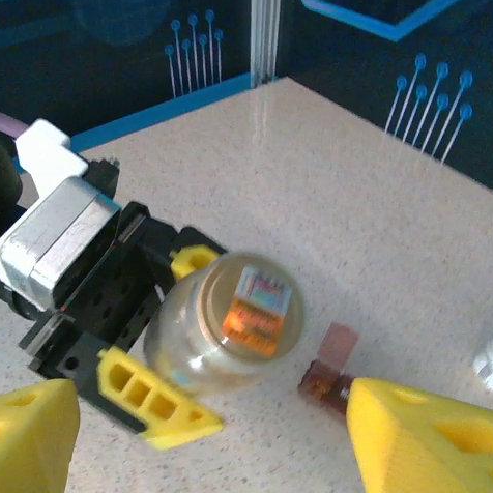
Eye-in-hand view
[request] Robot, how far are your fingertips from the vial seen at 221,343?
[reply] 34 mm
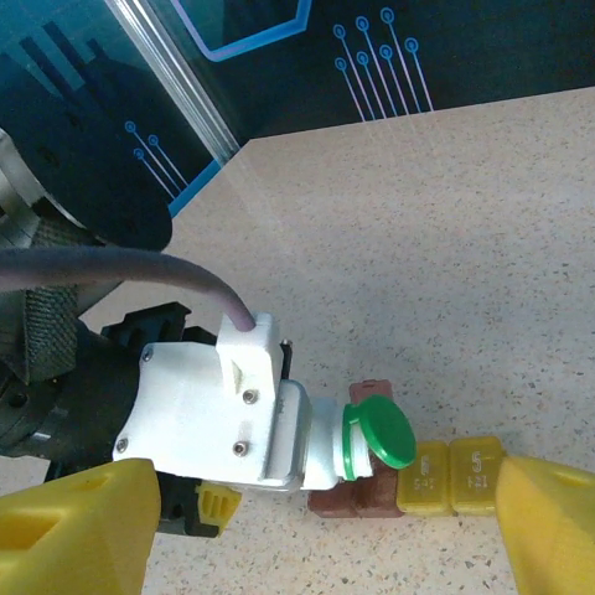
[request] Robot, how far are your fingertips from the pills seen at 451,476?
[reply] 192 mm
